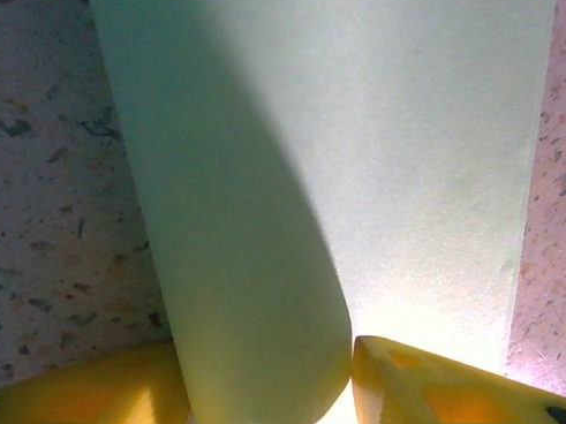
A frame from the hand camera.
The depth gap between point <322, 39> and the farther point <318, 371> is 2.8cm.
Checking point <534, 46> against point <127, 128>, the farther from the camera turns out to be point <534, 46>.
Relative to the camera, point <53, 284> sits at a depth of 7.4cm.
